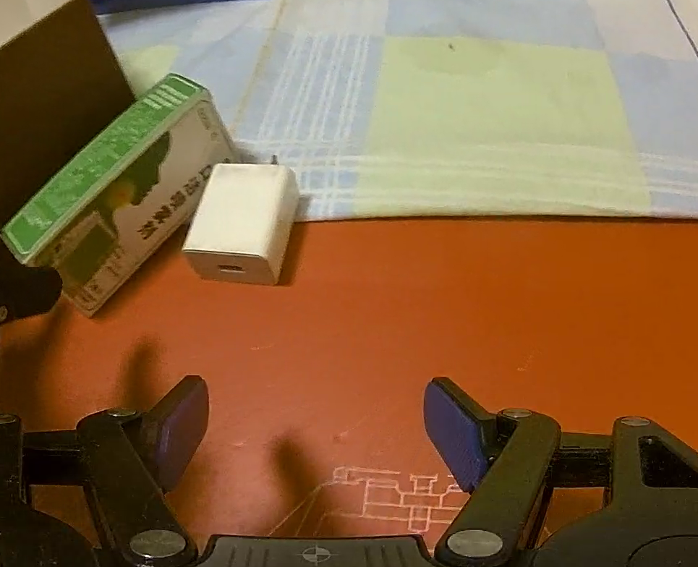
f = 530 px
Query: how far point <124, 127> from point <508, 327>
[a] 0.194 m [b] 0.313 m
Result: a
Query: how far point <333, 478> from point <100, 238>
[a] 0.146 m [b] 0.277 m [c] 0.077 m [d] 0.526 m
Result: a
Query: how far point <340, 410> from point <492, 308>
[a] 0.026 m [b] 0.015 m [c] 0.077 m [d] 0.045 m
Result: c
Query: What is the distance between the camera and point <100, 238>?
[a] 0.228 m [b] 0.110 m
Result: a
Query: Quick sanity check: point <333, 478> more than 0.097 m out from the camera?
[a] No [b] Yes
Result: b
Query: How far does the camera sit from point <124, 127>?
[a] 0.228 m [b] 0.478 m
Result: a
